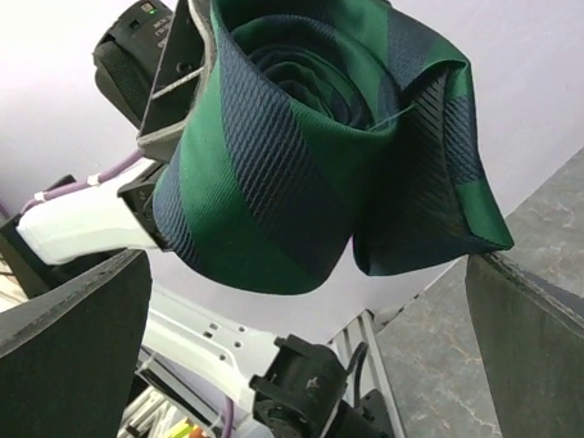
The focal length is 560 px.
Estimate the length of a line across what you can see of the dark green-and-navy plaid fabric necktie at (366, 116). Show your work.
Real span ≈ 8.0 cm
Endpoints: (172, 159), (472, 93)
Apparent span = √((472 - 172)² + (159 - 93)²) = 307 px
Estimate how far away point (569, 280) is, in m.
0.542
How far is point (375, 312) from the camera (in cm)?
85.4
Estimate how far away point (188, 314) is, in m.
0.534
